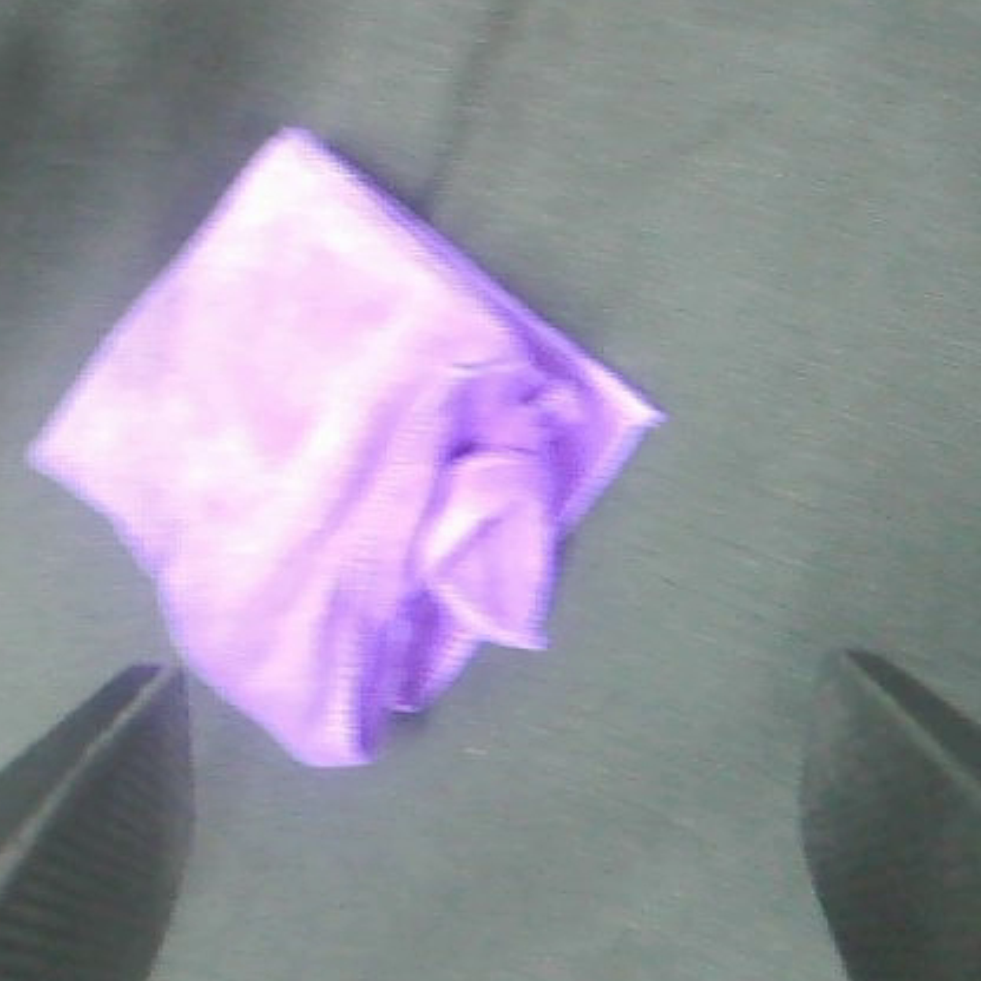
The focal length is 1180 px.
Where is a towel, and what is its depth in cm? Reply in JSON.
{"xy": [347, 458], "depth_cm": 36.3}
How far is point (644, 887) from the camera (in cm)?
34.4
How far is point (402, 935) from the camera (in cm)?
35.7
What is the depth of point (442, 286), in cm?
36.0
